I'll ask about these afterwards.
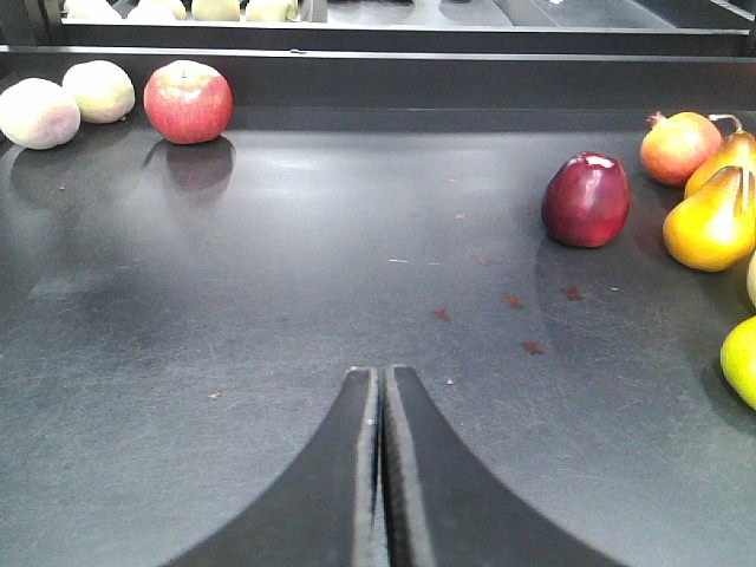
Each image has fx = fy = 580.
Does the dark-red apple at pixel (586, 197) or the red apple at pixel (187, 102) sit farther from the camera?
red apple

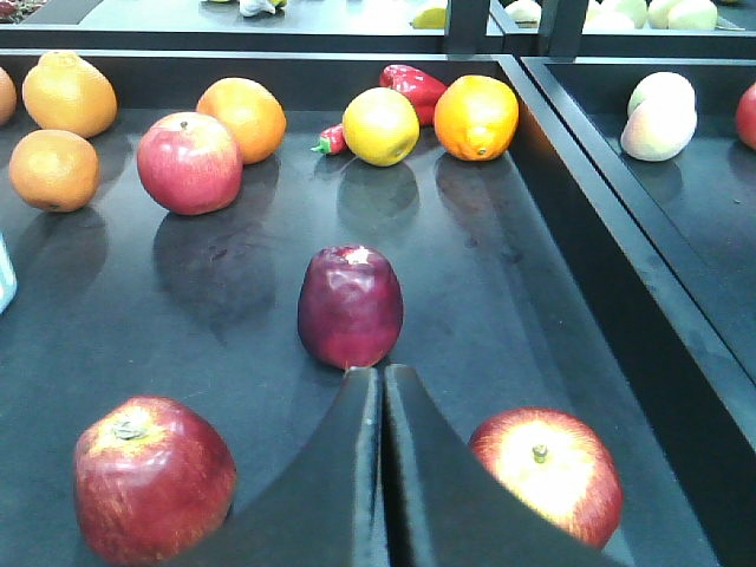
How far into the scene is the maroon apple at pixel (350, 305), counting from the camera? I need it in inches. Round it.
15

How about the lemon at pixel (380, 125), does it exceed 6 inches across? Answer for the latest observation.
No.

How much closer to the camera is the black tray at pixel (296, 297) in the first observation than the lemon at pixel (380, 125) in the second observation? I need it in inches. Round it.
5

